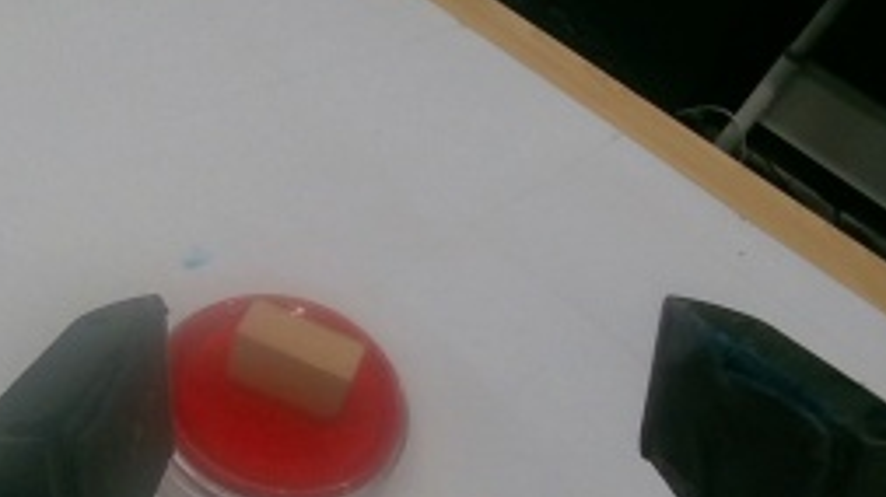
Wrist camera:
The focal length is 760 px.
Actual length of the small tan wooden block @ <295, 362>, please.
a: 9 cm
b: 6 cm
c: 15 cm
d: 4 cm
d: 4 cm
In this image, is the small tan wooden block @ <295, 362> narrower than 5.4 cm?
a: No
b: Yes
b: Yes
